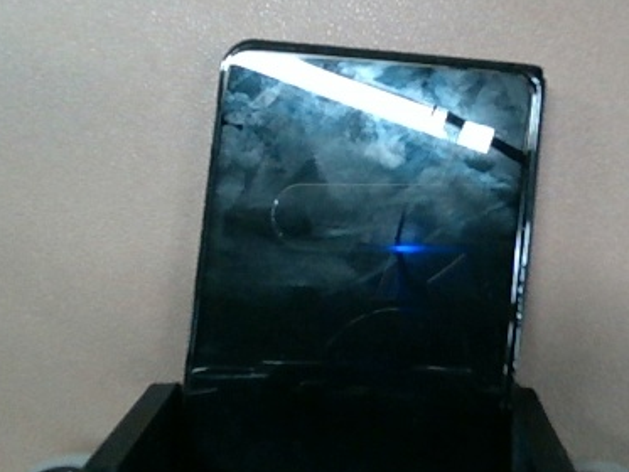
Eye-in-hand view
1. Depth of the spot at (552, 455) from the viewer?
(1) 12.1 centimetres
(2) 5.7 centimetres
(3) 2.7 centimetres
(1)
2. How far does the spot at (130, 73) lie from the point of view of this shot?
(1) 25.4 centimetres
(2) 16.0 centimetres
(2)
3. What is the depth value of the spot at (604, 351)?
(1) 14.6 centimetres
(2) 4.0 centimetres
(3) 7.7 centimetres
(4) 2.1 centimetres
(1)
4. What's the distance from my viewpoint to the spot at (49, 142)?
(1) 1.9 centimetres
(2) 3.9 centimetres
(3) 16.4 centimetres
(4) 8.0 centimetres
(3)
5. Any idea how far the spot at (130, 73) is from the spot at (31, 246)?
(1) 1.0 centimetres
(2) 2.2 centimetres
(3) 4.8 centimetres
(3)
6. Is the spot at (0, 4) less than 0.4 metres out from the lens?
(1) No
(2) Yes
(2)
